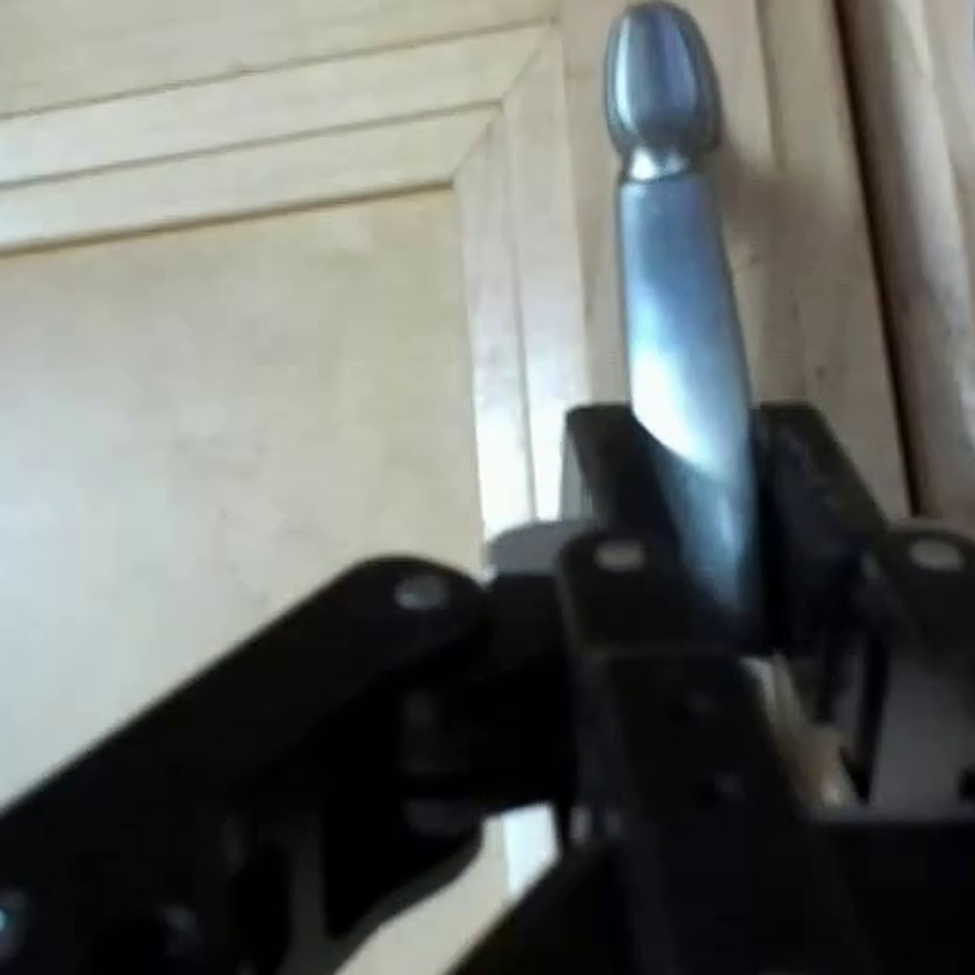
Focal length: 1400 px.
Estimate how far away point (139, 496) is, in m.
0.22
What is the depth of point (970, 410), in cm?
18.0
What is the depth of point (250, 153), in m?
0.23
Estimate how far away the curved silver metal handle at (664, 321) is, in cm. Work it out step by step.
True span ≈ 1.4 cm
Opposite edges: (624, 326), (738, 314)
Span in pixels = √((738 − 624)² + (326 − 314)²) = 115 px
Depth = focal length × true span / span in pixels = 1400 × 1.4 / 115 = 17.0 cm
